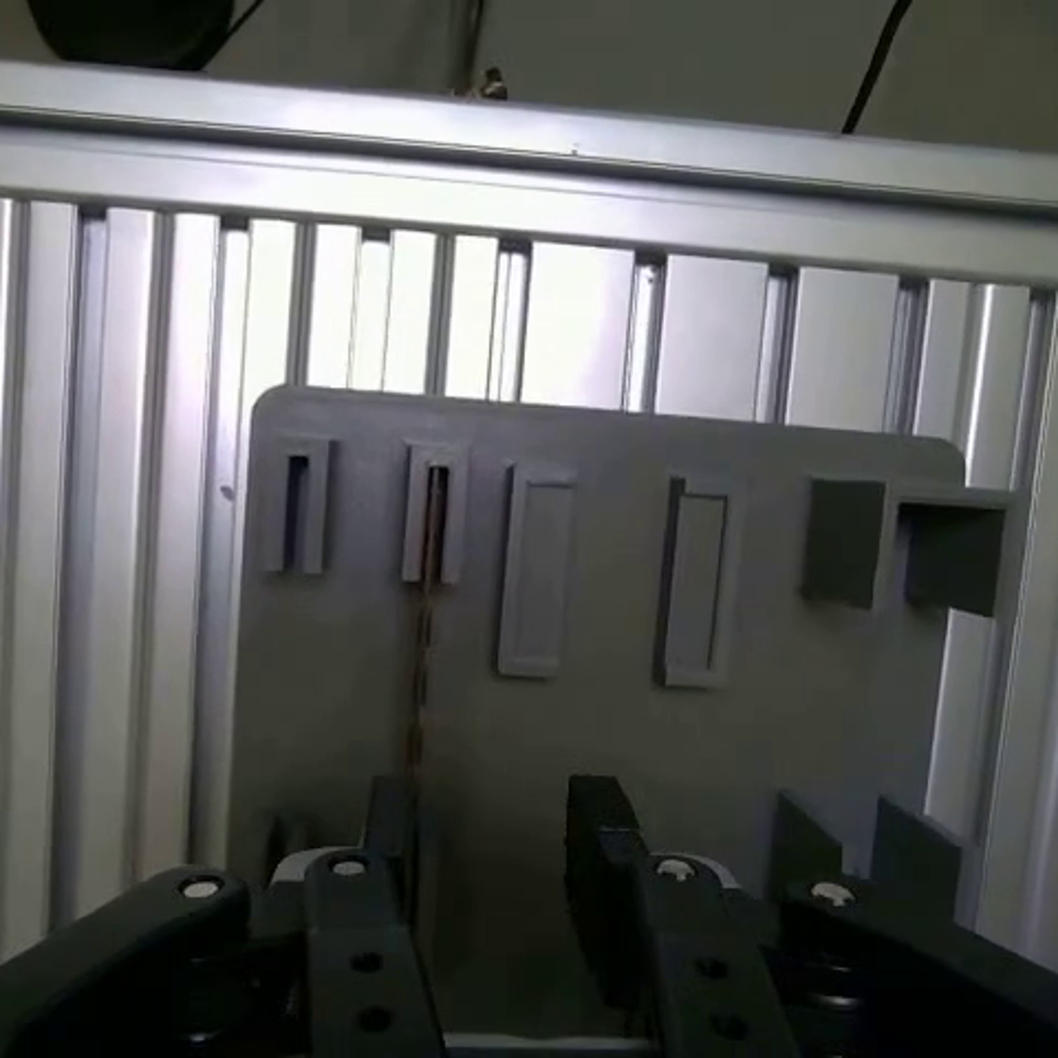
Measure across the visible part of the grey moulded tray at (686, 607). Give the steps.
Physical span: about 20.6 cm
Opposite edges: (237, 697), (930, 752)
Apparent span = sqrt((930 - 237)^2 + (752 - 697)^2) = 695 px
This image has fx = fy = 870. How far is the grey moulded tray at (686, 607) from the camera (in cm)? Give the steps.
Distance = focal length * physical span / apparent span = 870 * 20.6 / 695 = 25.8 cm
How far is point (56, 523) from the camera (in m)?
0.249
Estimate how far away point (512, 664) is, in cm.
24.2
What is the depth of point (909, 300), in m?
0.256
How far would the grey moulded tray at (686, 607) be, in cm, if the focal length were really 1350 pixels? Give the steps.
Distance = focal length * physical span / apparent span = 1350 * 20.6 / 695 = 40.0 cm
